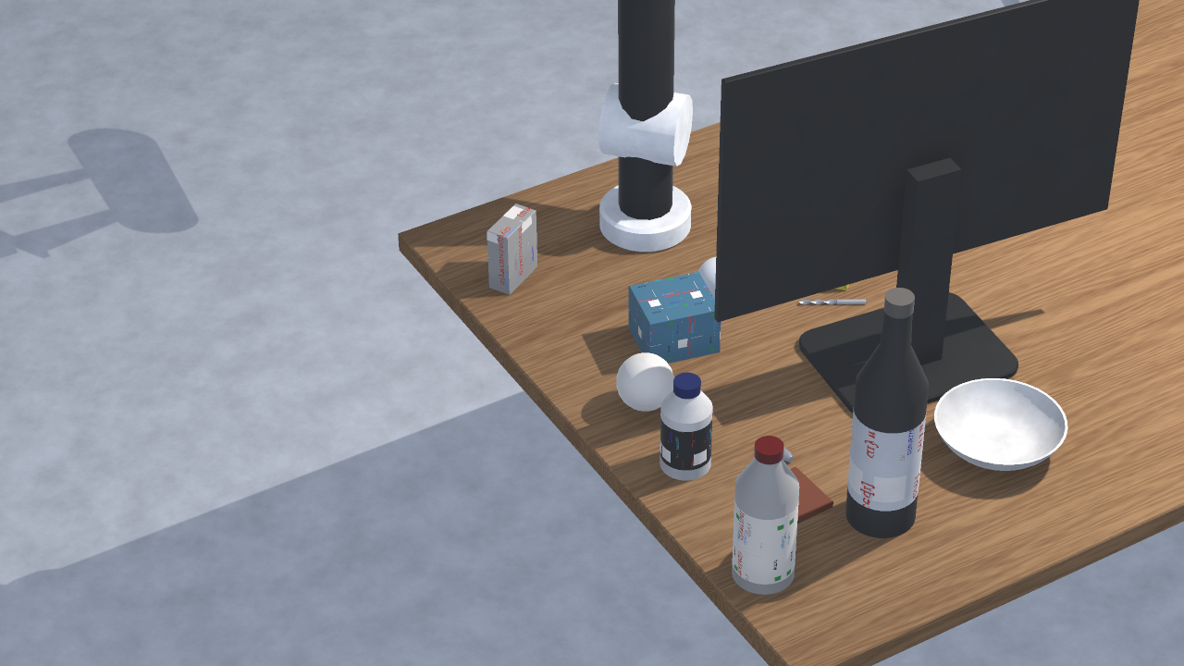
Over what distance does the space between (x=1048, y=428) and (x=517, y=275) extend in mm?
670

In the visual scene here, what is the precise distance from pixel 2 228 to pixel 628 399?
6.105 ft

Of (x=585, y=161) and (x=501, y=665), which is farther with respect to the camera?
(x=585, y=161)

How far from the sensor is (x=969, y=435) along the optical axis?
2.776 m

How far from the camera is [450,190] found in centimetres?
436.7

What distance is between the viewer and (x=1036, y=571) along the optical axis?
2.612 meters

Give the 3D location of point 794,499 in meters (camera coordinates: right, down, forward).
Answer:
(0.207, 0.170, 2.519)

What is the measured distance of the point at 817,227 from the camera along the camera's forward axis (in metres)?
2.700

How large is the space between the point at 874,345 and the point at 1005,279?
0.221 m

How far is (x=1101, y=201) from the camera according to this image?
286.9 centimetres

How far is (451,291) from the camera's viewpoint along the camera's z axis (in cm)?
299.8

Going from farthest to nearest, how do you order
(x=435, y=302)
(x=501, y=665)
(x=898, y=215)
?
(x=435, y=302) > (x=501, y=665) > (x=898, y=215)

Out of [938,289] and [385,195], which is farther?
[385,195]

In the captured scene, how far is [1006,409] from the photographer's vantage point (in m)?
2.799

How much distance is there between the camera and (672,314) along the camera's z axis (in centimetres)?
285.3

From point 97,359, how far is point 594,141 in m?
1.018

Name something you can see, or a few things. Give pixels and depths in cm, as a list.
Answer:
- bottle [888, 428]: 255.5 cm

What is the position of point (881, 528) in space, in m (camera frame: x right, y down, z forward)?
(0.311, 0.210, 2.643)
